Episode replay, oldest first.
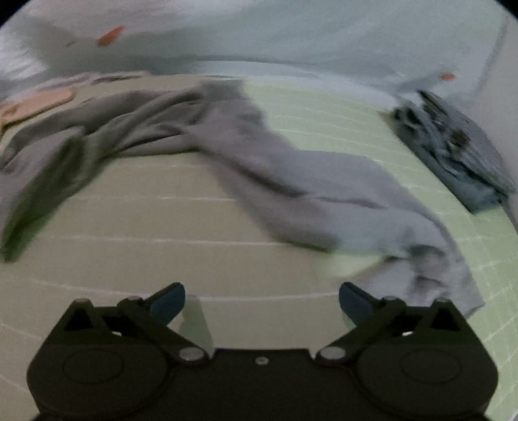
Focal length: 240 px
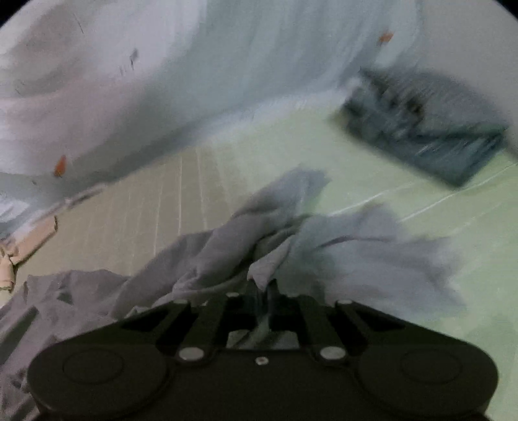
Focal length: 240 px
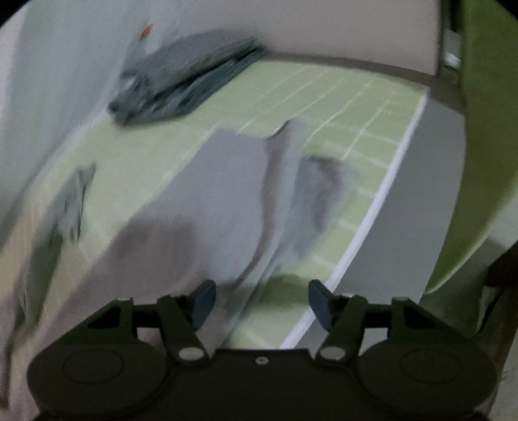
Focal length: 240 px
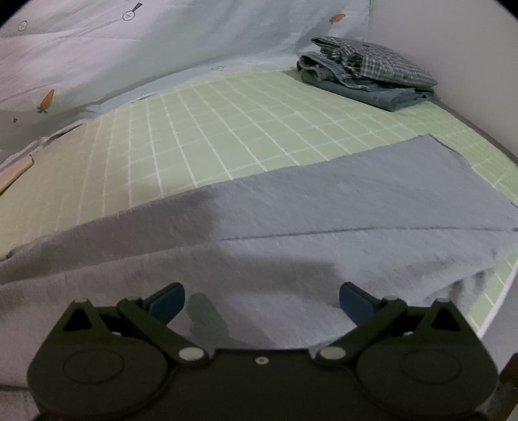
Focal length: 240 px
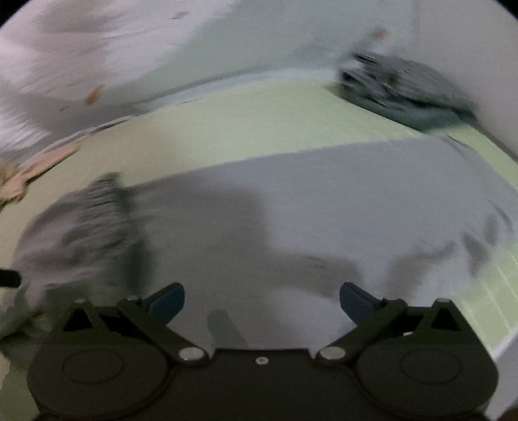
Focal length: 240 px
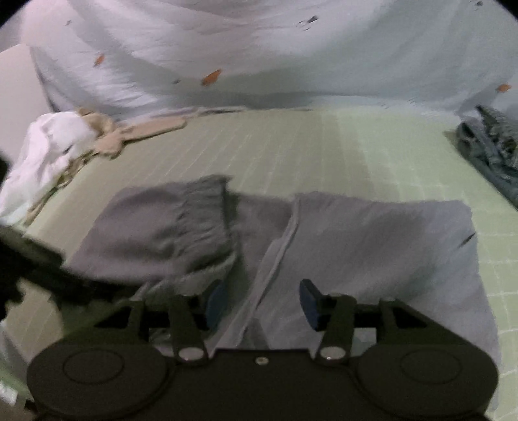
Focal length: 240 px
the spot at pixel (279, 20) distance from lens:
15.9 inches
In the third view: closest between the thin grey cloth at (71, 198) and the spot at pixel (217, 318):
The spot at pixel (217, 318)
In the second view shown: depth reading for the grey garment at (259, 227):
9.4 inches
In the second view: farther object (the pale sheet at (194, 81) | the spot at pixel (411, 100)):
The pale sheet at (194, 81)
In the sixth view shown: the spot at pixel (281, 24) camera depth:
16.1 inches
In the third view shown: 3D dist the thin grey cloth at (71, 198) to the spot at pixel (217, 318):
13.1 inches
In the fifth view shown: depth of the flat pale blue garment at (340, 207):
9.2 inches
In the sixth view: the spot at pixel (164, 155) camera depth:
16.0 inches
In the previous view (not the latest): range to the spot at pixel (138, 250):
8.2 inches
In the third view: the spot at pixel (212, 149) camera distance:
11.4 inches
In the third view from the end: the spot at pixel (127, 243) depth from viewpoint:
7.4 inches
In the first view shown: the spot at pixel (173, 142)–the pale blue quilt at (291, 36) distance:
14.0 inches
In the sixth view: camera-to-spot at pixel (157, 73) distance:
22.3 inches
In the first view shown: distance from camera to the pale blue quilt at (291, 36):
14.8 inches
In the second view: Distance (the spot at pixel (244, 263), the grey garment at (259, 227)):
1.5 inches
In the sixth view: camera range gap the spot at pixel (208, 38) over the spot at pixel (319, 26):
2.8 inches
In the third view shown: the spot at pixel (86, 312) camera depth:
7.9 inches
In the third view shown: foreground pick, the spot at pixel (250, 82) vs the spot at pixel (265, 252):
The spot at pixel (265, 252)
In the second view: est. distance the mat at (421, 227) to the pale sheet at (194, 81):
17.9 inches
